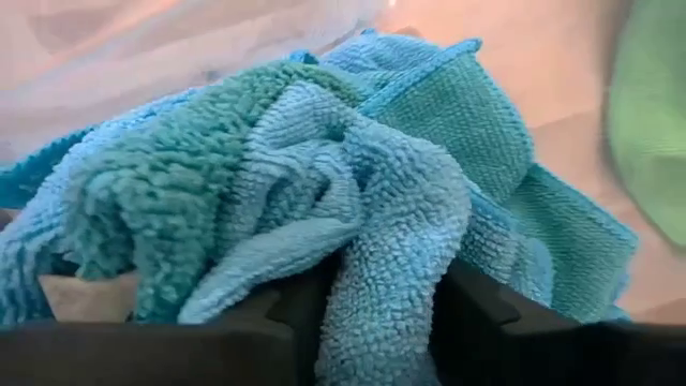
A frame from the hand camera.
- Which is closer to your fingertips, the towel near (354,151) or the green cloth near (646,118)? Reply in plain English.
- The towel — that one's closer.
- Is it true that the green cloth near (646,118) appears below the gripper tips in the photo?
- No.
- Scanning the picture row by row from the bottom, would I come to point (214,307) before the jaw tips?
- Yes.
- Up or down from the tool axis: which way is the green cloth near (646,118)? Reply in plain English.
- It's up.
